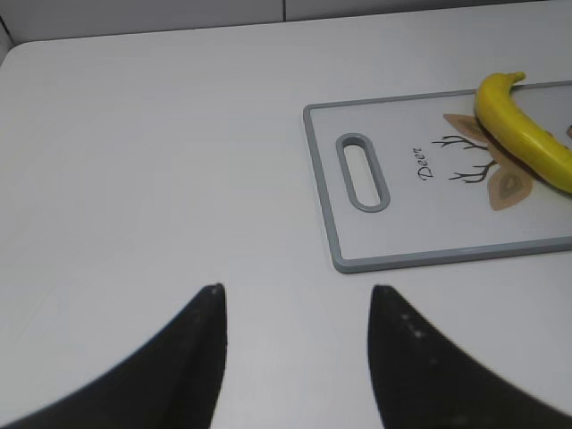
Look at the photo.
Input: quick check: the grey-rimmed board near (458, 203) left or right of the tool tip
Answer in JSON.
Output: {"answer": "right"}
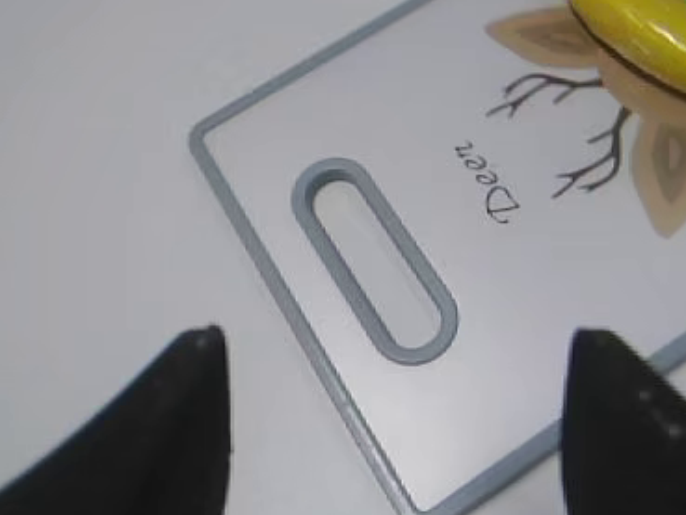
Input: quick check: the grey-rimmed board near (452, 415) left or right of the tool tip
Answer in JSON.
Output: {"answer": "right"}
